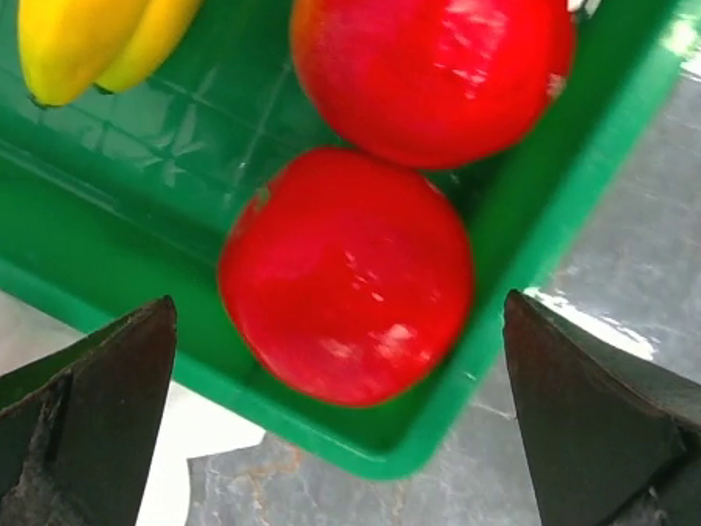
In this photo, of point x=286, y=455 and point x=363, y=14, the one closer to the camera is point x=363, y=14.
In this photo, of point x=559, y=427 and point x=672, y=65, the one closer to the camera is point x=559, y=427.
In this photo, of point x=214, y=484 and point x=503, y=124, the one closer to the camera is point x=503, y=124.
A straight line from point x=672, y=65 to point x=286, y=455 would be 21.7 cm long.
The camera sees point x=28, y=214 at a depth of 21.9 cm.
